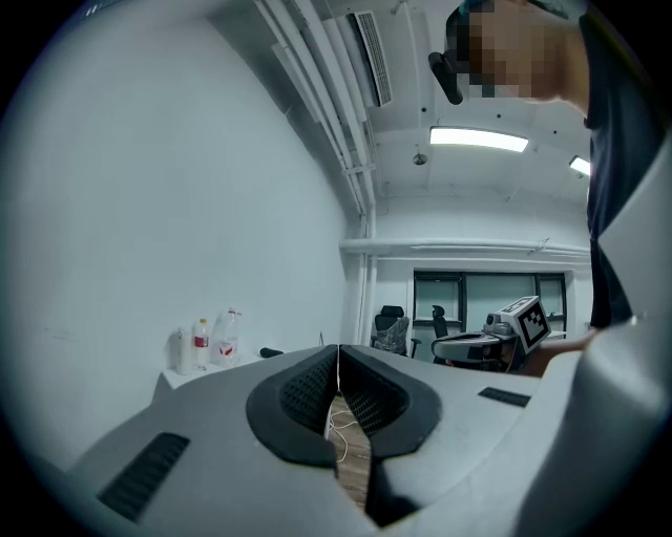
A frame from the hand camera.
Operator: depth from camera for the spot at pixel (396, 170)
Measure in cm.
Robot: Roughly 239 cm
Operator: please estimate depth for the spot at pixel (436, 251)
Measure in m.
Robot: Roughly 2.15 m
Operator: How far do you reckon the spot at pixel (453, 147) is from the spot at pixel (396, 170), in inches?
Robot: Roughly 39 in
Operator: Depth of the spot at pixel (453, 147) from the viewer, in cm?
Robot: Roughly 168 cm
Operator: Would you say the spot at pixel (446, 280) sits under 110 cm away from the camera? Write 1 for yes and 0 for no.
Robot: 0
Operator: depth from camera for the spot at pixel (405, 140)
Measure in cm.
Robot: Roughly 179 cm
